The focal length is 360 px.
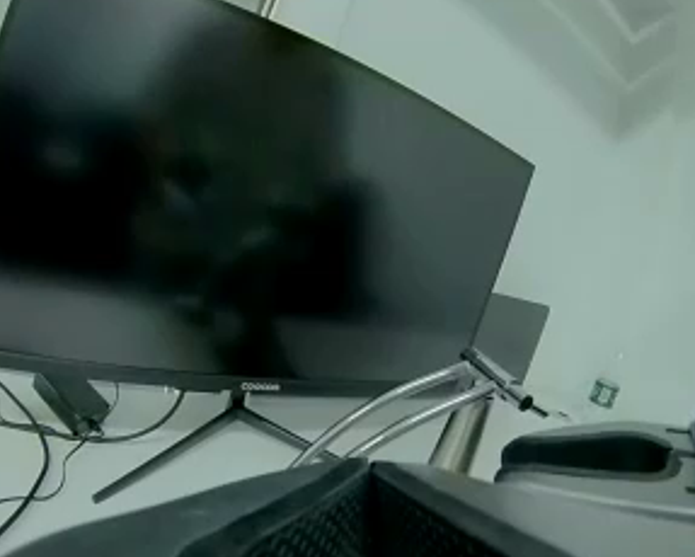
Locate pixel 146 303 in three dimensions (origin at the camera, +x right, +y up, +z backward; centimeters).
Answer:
(-18.3, -2.2, -31.1)

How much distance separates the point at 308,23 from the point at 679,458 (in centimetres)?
64.5

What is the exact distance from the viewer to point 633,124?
85.9 cm

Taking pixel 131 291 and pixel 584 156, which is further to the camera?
pixel 584 156

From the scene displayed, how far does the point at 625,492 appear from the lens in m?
0.117

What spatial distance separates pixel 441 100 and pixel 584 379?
88.5 cm

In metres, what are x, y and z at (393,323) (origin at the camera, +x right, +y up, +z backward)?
(0.056, -0.055, -0.441)

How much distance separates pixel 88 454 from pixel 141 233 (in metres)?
0.247

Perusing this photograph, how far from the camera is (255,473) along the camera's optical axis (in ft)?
1.251

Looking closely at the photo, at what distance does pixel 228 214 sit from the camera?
1.050 feet

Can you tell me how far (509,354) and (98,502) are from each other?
2.583 feet

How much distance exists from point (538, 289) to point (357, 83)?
73.0cm

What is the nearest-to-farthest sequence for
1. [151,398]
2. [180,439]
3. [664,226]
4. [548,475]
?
[548,475]
[180,439]
[151,398]
[664,226]

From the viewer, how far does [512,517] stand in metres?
0.067

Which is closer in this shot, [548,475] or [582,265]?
[548,475]

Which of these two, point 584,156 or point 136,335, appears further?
point 584,156

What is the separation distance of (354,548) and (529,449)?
13.8cm

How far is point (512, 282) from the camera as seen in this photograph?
2.629ft

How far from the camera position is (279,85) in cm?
30.4

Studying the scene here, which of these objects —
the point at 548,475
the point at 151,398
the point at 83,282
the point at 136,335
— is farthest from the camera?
the point at 151,398

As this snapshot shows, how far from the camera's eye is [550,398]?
871mm

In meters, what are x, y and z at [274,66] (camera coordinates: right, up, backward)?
(-0.066, 0.187, -0.297)

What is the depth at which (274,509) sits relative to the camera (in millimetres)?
72
